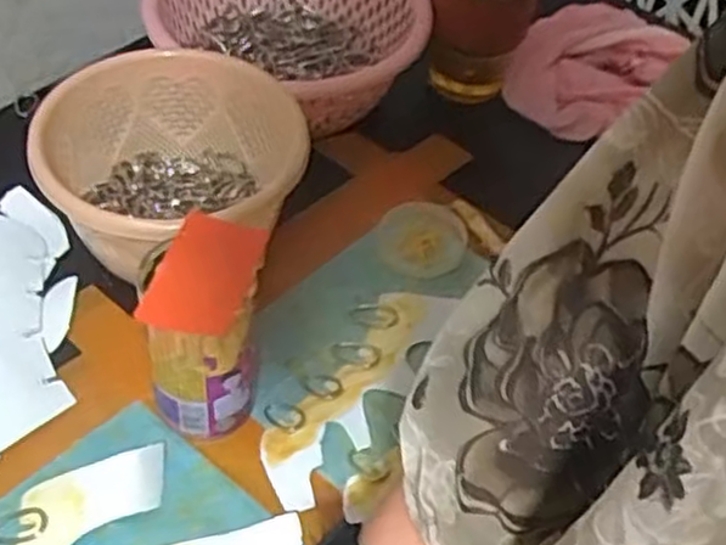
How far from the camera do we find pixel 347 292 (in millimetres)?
626

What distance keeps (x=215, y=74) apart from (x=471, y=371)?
0.369m

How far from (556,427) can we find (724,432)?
13.4cm

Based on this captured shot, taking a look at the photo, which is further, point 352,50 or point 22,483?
point 352,50

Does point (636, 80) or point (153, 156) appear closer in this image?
point (153, 156)

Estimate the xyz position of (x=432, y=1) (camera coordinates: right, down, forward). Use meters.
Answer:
(0.054, -0.213, 0.723)

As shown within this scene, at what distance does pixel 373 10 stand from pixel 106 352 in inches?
15.40

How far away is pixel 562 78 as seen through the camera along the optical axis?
0.776m

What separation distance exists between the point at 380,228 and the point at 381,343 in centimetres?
9.6

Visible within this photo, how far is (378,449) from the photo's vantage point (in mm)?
546

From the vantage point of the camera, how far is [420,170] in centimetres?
72.1

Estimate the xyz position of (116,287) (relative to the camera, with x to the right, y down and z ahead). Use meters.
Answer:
(-0.173, 0.011, 0.610)

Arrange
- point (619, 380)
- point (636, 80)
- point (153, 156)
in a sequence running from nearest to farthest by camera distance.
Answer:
point (619, 380) < point (153, 156) < point (636, 80)

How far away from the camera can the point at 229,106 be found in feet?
2.136

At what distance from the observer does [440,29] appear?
29.02 inches

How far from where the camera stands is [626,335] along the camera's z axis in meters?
0.333

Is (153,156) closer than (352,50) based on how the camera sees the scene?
Yes

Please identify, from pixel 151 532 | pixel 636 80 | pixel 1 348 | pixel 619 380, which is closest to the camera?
pixel 619 380

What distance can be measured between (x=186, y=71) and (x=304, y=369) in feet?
0.748

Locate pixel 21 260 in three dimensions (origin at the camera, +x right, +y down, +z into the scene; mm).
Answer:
(-237, -8, 601)

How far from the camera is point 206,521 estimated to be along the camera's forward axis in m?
0.502

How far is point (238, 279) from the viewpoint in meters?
0.471

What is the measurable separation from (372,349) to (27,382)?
0.226m
